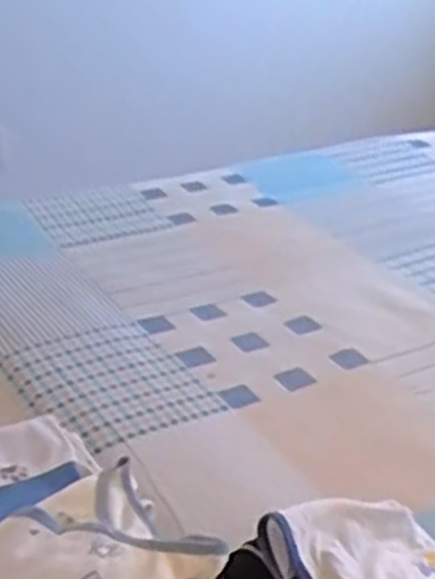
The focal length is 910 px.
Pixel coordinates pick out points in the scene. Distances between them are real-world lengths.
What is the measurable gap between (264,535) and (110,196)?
788mm

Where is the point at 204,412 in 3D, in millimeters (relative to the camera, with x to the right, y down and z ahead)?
(-13, 127, 935)

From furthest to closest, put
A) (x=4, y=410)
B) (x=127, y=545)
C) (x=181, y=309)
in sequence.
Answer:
(x=181, y=309), (x=4, y=410), (x=127, y=545)

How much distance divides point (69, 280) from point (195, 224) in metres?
0.264

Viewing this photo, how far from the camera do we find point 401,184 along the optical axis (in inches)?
60.36

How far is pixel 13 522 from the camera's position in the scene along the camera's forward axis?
640 mm

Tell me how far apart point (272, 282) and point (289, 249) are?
0.101 m

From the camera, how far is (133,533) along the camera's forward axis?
64.1 centimetres

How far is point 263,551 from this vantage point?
26.59 inches

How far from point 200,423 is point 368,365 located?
0.760ft

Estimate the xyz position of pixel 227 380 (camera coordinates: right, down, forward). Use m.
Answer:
(0.011, 0.100, 0.990)

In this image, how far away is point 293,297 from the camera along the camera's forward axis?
3.799ft

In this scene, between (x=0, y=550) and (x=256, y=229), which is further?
(x=256, y=229)

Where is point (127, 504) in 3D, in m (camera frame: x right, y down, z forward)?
(-0.067, 0.160, 0.668)

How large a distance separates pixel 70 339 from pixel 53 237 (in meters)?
0.272

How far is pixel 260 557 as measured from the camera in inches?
27.00

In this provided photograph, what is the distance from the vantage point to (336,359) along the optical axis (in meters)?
1.039

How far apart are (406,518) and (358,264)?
0.582 meters

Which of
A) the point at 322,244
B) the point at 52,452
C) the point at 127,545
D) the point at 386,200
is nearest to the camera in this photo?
the point at 127,545

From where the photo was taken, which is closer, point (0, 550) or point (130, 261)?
point (0, 550)

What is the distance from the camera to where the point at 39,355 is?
1.009 meters

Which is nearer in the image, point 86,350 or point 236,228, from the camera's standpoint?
point 86,350

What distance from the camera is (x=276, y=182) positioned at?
153.7cm
